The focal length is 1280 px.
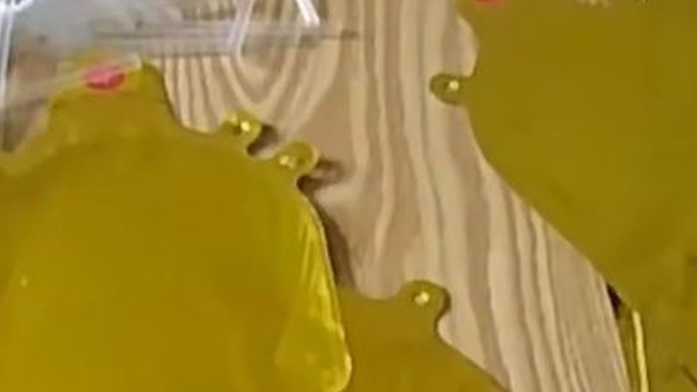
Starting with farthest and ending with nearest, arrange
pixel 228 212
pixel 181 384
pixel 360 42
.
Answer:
pixel 360 42, pixel 228 212, pixel 181 384

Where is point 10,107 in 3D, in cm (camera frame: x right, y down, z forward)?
(-12.6, -3.3, 47.5)

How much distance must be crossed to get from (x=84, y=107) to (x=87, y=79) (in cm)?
1.5

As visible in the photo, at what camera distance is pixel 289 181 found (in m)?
0.461

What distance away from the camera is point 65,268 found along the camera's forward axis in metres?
0.429

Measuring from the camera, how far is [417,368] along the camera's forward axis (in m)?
0.417

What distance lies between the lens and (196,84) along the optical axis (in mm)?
495

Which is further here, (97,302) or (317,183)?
(317,183)

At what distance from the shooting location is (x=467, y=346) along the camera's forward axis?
16.78 inches

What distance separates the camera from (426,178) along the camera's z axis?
0.475 m

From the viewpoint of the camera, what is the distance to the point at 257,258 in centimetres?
43.7

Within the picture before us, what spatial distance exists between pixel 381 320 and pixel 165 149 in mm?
106

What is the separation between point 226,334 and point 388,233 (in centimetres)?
7.3

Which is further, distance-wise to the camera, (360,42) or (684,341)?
(360,42)

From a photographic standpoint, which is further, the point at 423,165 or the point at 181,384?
the point at 423,165

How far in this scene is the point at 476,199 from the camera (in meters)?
0.469

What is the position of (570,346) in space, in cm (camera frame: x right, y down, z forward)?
(7.4, 5.0, 43.1)

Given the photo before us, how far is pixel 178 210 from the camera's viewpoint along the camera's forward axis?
1.473ft

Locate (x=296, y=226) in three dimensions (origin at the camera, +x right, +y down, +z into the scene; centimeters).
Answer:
(-1.8, 1.1, 44.6)

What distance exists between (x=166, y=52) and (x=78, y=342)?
0.464 ft

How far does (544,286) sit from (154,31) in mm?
187

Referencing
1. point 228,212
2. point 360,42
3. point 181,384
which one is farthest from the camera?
point 360,42

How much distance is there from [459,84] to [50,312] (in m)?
0.188
